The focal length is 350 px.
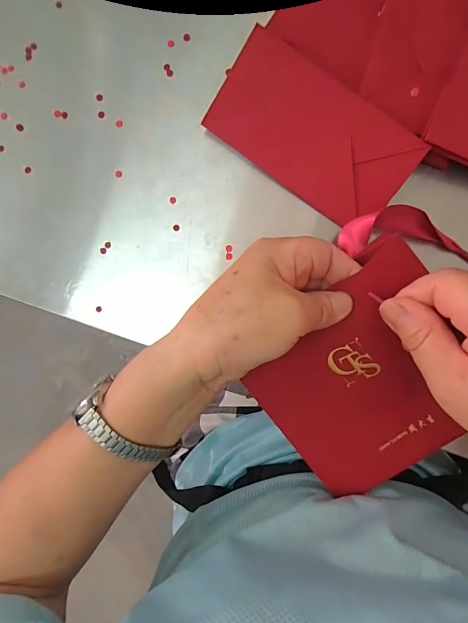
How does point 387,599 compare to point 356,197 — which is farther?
point 356,197

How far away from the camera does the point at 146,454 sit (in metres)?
0.21

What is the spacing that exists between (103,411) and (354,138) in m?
0.23

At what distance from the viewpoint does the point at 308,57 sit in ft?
0.74

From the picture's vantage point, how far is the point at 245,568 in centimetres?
18.6

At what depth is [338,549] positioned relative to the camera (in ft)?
0.66

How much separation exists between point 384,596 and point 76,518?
17.5 centimetres

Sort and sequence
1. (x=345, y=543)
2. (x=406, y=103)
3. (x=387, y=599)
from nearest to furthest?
(x=387, y=599) < (x=345, y=543) < (x=406, y=103)

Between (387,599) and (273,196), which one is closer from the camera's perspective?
(387,599)

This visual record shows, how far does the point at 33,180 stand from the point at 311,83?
0.715 ft

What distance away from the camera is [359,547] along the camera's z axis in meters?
0.20

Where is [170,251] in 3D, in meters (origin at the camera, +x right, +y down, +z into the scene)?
(-0.048, -0.045, 0.261)

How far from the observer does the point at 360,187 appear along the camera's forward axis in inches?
9.42

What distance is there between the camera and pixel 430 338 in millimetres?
179

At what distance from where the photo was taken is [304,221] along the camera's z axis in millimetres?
256

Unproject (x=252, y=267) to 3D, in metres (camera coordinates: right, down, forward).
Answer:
(0.010, -0.024, 0.186)

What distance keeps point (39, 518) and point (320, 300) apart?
0.667 feet

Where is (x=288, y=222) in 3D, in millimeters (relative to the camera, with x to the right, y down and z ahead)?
(40, -66, 258)

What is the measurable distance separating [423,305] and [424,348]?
0.02m

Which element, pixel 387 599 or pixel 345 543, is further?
pixel 345 543

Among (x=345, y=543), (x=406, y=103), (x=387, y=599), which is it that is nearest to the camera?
(x=387, y=599)

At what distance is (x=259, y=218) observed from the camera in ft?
0.85

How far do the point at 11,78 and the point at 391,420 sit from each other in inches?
15.12
